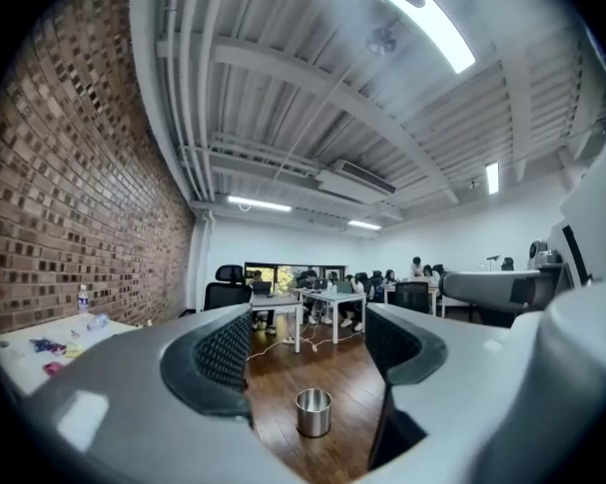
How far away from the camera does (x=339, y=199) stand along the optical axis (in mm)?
2981

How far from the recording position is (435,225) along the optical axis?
3259mm

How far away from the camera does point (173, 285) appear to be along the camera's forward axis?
2203 millimetres

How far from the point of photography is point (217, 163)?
1.977m

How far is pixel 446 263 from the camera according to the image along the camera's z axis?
114.28 inches

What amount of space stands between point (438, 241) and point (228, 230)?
5.532 metres

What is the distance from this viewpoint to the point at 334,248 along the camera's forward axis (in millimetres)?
5083

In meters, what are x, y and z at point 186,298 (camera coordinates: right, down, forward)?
(-2.731, 1.359, 2.963)

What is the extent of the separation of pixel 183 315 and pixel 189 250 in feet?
4.841

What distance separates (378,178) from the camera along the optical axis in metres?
2.263

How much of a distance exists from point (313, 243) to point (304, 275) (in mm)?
1355

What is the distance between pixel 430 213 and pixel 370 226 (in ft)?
5.664

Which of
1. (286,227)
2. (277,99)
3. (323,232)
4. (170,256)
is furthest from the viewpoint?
(323,232)

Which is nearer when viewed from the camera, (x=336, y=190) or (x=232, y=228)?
(x=336, y=190)

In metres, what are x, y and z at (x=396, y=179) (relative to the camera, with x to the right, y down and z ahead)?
(1.885, -1.254, 2.573)

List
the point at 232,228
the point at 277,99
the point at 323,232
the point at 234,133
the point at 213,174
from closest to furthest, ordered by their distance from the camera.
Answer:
1. the point at 277,99
2. the point at 234,133
3. the point at 213,174
4. the point at 232,228
5. the point at 323,232

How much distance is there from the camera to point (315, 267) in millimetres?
4931

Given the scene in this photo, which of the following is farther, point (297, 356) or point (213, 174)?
point (213, 174)

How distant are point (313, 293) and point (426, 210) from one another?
12.200 ft

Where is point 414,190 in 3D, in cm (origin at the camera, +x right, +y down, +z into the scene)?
(258.6, -118.2, 286.9)

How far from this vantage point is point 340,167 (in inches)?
77.93

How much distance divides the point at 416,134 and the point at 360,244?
4534mm
